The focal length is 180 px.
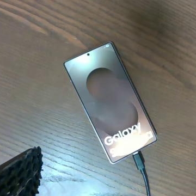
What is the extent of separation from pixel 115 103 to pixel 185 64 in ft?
0.429

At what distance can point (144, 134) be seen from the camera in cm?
25.4

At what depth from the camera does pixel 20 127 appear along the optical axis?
10.55 inches

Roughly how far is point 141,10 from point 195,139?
22.4cm

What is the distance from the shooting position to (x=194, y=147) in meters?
0.262

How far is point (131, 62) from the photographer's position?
27.0 centimetres

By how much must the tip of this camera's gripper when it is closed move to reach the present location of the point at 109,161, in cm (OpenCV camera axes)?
(0.3, 6.1, 16.9)

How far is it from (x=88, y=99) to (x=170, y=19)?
18.4 cm

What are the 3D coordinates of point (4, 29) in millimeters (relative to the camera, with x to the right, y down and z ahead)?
(-133, -98, 275)

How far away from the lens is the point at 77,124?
267 millimetres

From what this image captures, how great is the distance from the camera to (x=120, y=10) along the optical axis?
0.274m

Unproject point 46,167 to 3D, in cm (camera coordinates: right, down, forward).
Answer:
(-7.3, 10.0, 26.5)

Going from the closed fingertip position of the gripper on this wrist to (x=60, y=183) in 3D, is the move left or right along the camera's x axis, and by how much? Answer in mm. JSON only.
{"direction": "left", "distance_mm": 67}

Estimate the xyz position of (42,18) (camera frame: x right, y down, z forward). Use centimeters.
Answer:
(-8.1, -11.8, 27.5)

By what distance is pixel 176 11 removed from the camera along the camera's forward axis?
27.3 cm

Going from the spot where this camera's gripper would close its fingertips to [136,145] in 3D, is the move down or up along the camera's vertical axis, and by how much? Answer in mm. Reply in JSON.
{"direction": "down", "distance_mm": 35}

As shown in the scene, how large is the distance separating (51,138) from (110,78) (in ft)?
0.398

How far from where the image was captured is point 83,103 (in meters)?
0.261

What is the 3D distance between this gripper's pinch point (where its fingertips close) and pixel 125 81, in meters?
0.177

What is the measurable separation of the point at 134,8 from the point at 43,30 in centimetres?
14.3

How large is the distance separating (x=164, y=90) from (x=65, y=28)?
0.179m

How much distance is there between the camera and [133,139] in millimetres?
254
